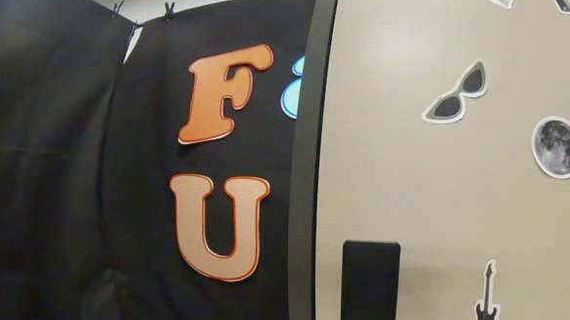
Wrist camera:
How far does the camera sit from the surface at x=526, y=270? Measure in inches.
5.8 in.
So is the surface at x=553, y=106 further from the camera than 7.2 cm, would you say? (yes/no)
Yes.
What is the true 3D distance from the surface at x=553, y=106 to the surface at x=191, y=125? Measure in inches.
31.7 in.
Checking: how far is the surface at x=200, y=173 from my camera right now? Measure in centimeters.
78.6 cm.
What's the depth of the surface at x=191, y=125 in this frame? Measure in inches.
32.9 in.
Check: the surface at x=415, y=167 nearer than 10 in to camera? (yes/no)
Yes.
